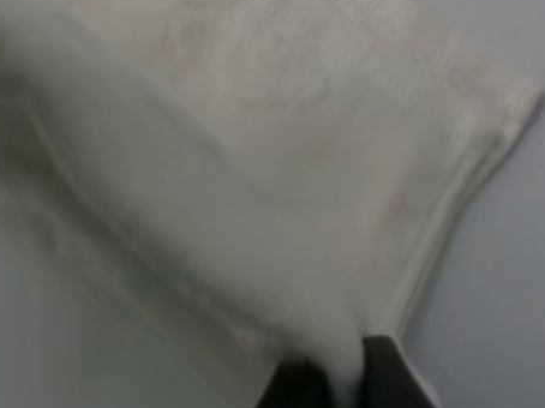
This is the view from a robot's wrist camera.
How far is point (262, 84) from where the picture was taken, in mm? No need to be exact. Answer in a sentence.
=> As far as I can tell, point (262, 84) is 234 millimeters from the camera.
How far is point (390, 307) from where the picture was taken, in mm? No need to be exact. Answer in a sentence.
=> As far as I can tell, point (390, 307) is 232 millimeters from the camera.
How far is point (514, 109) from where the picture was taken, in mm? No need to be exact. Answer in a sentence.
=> As far as I can tell, point (514, 109) is 248 millimeters from the camera.
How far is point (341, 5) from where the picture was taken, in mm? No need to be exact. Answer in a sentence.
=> As far as I can tell, point (341, 5) is 242 millimeters from the camera.
